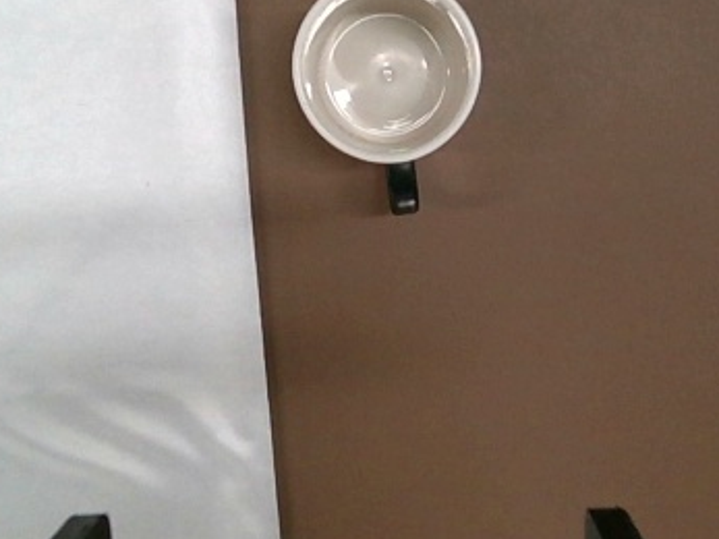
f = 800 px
[request] Find the depth of the mug at (386, 65). In cm, please. Number only.
[reply] 46.7
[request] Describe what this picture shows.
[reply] A mug with a pale inside and a black handle sits on a brown surface, next to a whitish area on the left, with two dark gripper tips at the bottom edge.
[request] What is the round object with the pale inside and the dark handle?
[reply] It is a mug seen from above.
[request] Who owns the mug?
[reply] Can't tell from the photo.
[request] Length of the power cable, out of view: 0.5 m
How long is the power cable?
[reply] 0.5 m
